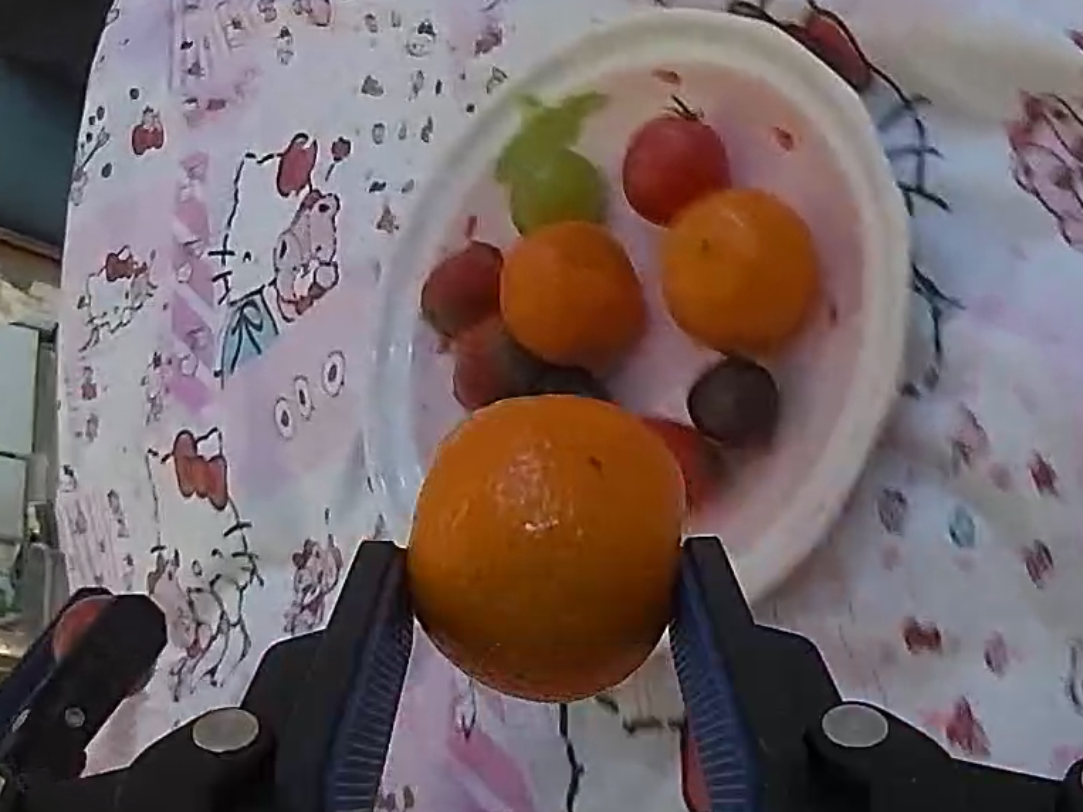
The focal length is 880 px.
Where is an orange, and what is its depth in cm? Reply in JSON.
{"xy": [545, 540], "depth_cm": 10.7}
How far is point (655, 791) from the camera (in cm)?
22.0
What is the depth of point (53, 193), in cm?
57.8
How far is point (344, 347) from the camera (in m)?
0.348
